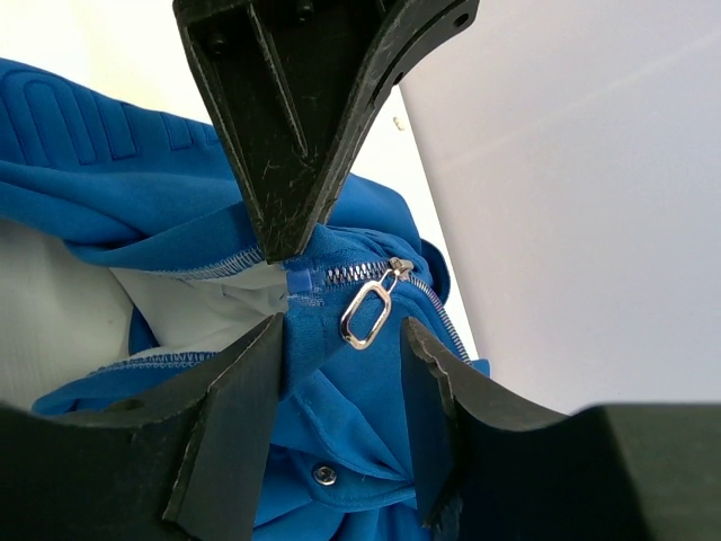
Measure how much further back point <392, 451> is relative to point <441, 512>. I need it in millimeters.
approximately 164 millimetres
Check whether the metal snap button at <325, 475> lies at a greater depth than point <297, 266>.
yes
So is point <699, 515> further from the camera than 70 millimetres, would you say?
no
What is the direct line distance between point <392, 451> and the metal snap button at <325, 475>? I need it in millimeters.
approximately 42 millimetres
I need to know which of point <89, 97> and point <678, 337> is farther from the camera.
point <678, 337>
Please verify whether the lens is less than 200 millimetres from point <399, 60>.
yes
